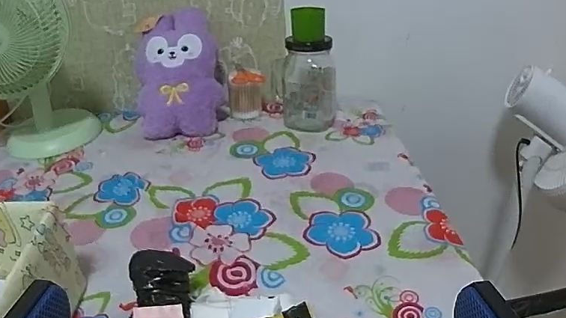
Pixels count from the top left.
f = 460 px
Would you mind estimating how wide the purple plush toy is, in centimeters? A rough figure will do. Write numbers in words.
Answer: twelve centimetres
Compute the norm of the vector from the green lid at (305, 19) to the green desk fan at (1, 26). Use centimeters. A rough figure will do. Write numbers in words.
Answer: forty-three centimetres
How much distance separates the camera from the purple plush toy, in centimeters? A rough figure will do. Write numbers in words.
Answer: seventy centimetres
